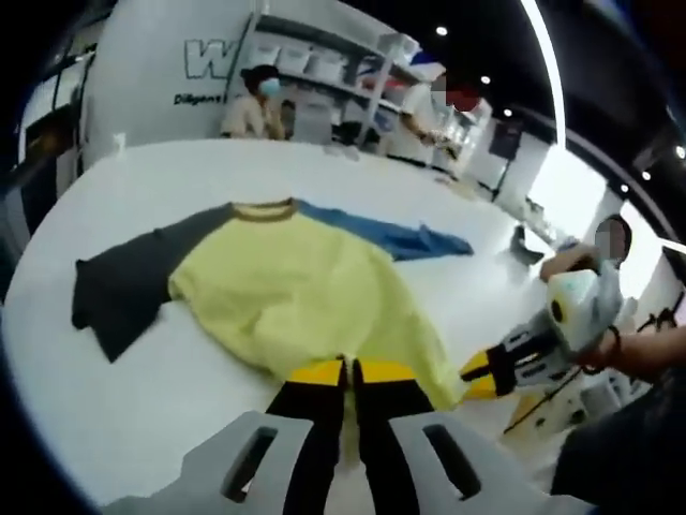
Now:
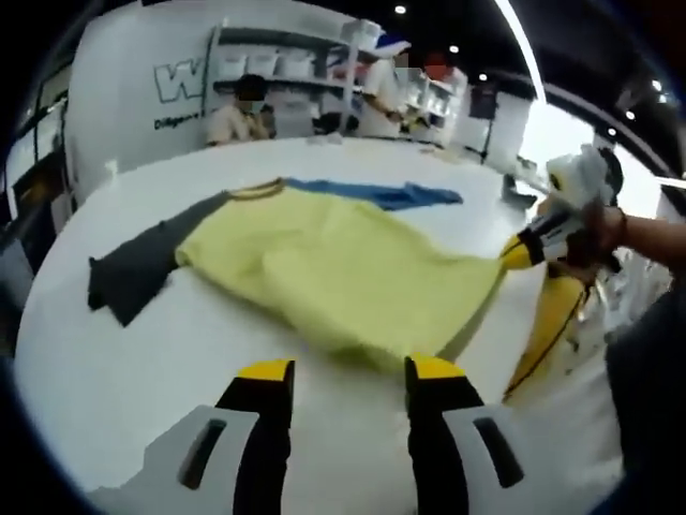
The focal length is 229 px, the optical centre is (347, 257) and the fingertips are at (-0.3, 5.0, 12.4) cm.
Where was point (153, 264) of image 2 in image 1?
[145, 288]
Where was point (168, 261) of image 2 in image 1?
[162, 287]
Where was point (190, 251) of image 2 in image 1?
[184, 282]
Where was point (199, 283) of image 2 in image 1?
[192, 326]
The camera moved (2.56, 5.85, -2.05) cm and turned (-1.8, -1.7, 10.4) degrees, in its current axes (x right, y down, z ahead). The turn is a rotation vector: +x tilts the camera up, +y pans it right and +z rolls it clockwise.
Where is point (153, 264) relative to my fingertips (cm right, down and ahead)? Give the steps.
Match in image 1: (145, 288)
Lens distortion: too large to triangulate
Estimated depth ≈ 20.0 cm
Right of the camera ≈ -23.2 cm
Down from the camera ≈ 0.8 cm
From the fingertips = (right, down, depth) - fingertips = (-23.2, 0.8, 20.0) - (-0.3, 5.0, 12.4) = (-22.9, -4.2, 7.6) cm
If I closed now, would that point be between the fingertips? no
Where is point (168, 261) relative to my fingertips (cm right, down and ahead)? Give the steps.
Match in image 1: (162, 287)
Lens distortion: too large to triangulate
Estimated depth ≈ 21.1 cm
Right of the camera ≈ -21.3 cm
Down from the camera ≈ 0.4 cm
From the fingertips = (right, down, depth) - fingertips = (-21.3, 0.4, 21.1) - (-0.3, 5.0, 12.4) = (-21.0, -4.6, 8.7) cm
If I closed now, would that point be between the fingertips? no
